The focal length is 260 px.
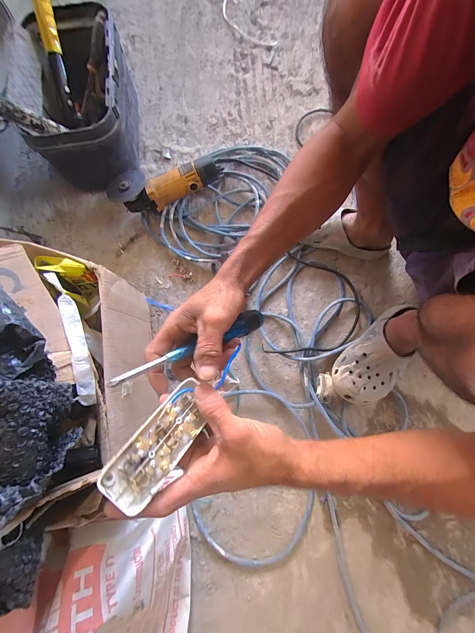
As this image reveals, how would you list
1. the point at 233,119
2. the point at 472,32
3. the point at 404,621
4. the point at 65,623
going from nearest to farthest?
1. the point at 472,32
2. the point at 65,623
3. the point at 404,621
4. the point at 233,119

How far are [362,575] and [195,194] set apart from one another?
0.906m

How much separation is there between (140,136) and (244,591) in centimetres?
106.5

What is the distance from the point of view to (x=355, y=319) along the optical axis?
0.579m

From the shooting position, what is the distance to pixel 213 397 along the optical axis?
235mm

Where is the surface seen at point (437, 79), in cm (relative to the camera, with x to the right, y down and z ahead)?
(16.2, -19.2, 21.3)

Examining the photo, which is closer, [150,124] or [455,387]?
[455,387]

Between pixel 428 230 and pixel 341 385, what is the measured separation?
1.006 ft

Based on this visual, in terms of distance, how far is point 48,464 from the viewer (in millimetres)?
272

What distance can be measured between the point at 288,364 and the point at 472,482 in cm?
36.2

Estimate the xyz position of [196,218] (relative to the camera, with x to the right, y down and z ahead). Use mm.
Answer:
(-103, -246, 647)

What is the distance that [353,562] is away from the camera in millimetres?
497

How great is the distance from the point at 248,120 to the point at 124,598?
101.4cm

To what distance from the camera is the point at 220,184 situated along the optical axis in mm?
660

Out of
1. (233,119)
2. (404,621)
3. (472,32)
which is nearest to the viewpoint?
(472,32)

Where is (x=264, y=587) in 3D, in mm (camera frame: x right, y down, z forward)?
(53, 522, 479)

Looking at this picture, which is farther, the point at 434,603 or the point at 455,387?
the point at 434,603

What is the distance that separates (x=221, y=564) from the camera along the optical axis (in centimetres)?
49.5

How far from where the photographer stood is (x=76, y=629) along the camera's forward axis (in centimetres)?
31.9

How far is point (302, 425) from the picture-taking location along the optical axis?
1.781 feet

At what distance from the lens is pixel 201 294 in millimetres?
271

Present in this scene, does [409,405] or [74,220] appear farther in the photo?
[74,220]

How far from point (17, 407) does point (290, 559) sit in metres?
0.565
